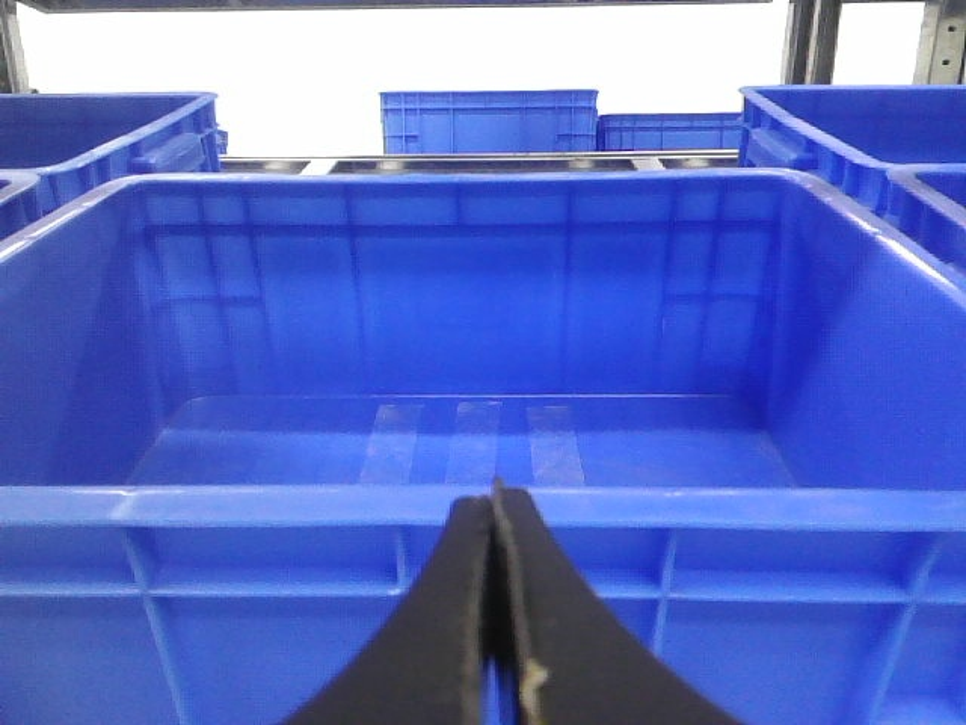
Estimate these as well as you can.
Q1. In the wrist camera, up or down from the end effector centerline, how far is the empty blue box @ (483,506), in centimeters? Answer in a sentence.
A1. In the gripper's frame, the empty blue box @ (483,506) sits relative to its pointing line, up or down, at 1.2 cm up.

